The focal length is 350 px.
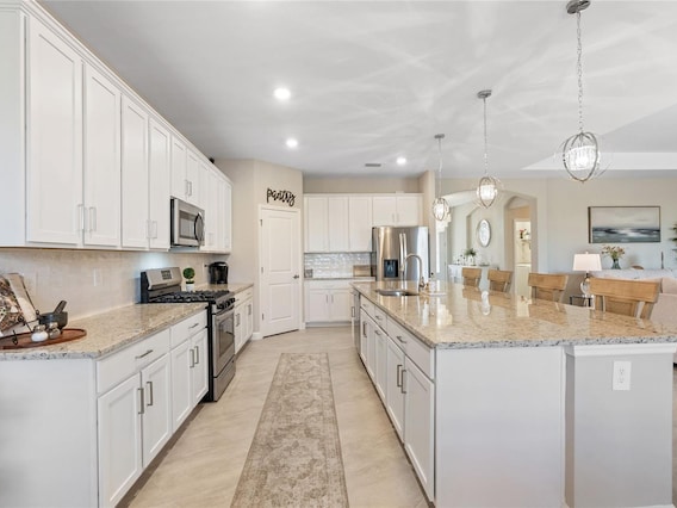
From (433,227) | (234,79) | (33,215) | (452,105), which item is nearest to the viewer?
(33,215)

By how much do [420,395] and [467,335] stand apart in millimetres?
404

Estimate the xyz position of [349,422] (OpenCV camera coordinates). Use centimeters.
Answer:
(8, 128, 268)

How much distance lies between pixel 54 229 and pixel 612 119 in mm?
5245

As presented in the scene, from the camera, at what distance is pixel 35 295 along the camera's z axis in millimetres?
1921

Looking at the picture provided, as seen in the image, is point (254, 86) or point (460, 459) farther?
point (254, 86)

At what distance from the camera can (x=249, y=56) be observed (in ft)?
8.37

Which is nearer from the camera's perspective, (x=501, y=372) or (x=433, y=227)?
(x=501, y=372)

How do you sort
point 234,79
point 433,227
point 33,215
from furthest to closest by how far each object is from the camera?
point 433,227 → point 234,79 → point 33,215

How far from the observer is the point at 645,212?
711 cm

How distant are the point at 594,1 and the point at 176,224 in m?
3.23

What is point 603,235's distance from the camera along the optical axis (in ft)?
23.0

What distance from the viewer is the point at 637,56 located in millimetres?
2702

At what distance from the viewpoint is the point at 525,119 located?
3.98 metres

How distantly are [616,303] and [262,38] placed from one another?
2.88 m

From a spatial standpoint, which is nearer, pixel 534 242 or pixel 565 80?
pixel 565 80

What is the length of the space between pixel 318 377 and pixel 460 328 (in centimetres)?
221

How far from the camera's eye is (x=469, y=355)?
1.61 m

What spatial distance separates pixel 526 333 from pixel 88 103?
2538mm

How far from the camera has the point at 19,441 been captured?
4.73ft

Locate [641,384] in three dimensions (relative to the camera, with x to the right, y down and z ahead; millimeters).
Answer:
(1401, 604, 1677)

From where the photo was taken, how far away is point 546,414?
5.41 ft

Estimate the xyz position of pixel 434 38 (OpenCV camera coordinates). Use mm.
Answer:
(644, -1450, 2404)
